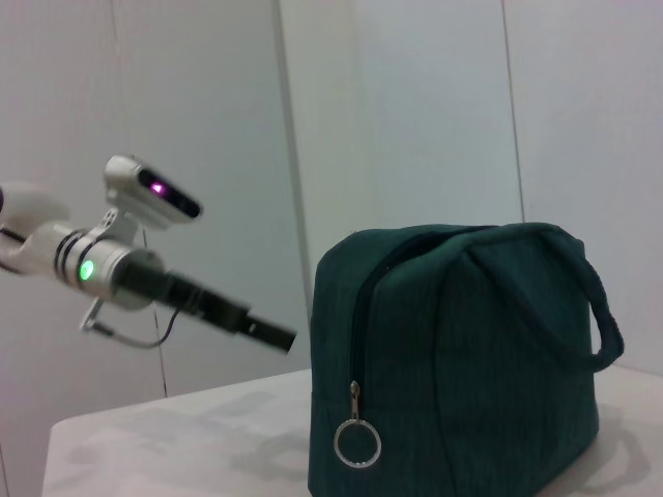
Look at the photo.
* **nearer of the spot at (470,262) and the spot at (496,52):** spot at (470,262)
* **Euclidean distance the spot at (49,318) to the spot at (9,370) (cm):** 13.3
* **real distance the spot at (508,261) to the spot at (496,52) (cm):** 42.0
* **estimated depth of the spot at (508,261) (cm):** 40.4
* **range to the spot at (73,471) (cm):** 54.6
